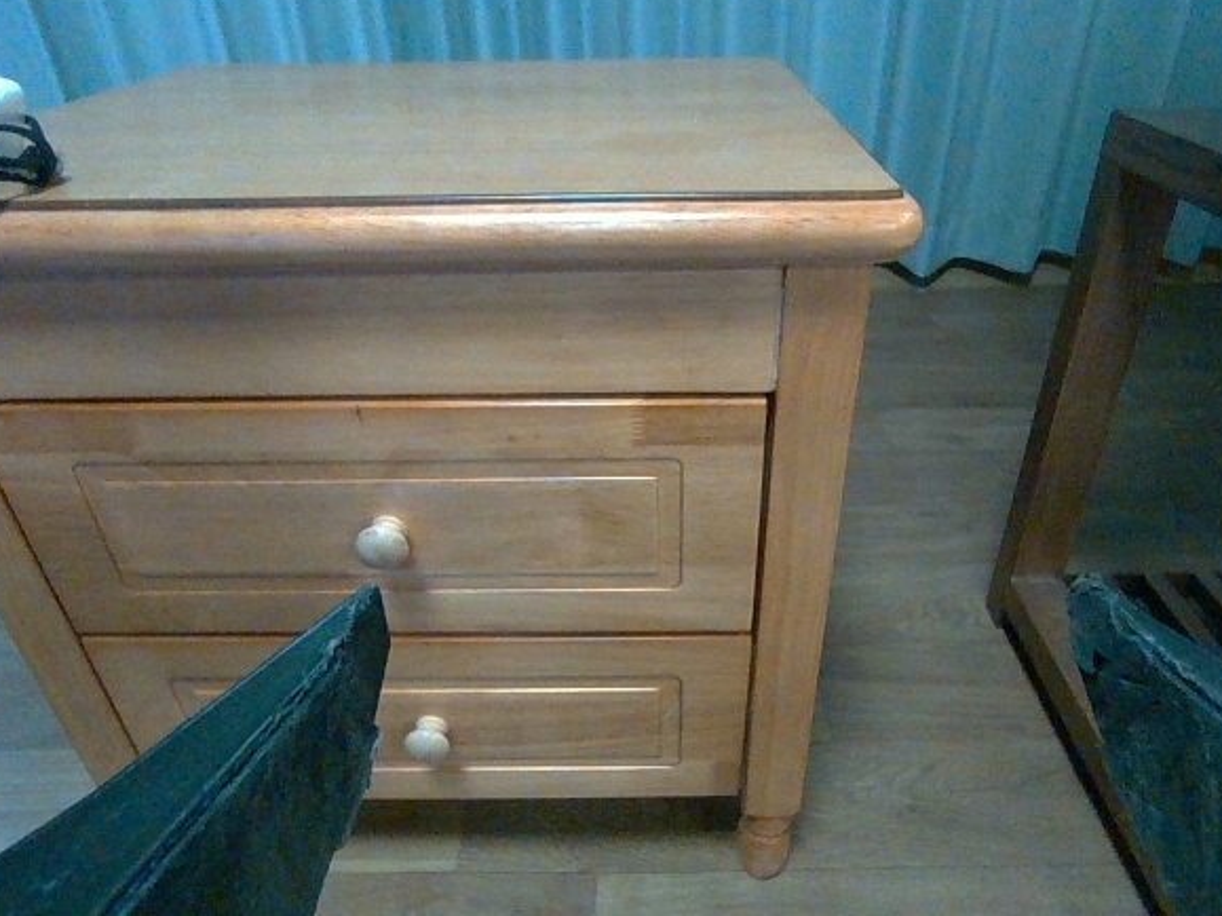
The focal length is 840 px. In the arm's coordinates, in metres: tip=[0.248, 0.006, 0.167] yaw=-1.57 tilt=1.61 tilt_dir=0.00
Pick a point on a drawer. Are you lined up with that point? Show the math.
Drawer: pixel (193, 516)
Where the gripper would land if it went straight down: below the picture
Error right in the picture ≈ -0.245 m
Error up in the picture ≈ 0.277 m
Picture right, in the arm's axes = (cos(yaw), sin(yaw)) = (cos(-1.57), sin(-1.57)) = (0.001, -1.000)
Picture up, in the arm's axes = (-sin(yaw), cos(yaw)) = (1.000, 0.001)
Move = error right × picture right + error up × picture up = -0.245 × (0.001, -1.000) + 0.277 × (1.000, 0.001) = (0.277, 0.245) m
New position = tip + move = (0.248, 0.006) + (0.277, 0.245) = (0.525, 0.251) m
Distance to move = √(0.277² + 0.245²) = 0.370 m
Lined up (within 0.02 m)? 0.370 ≥ 0.02, so no
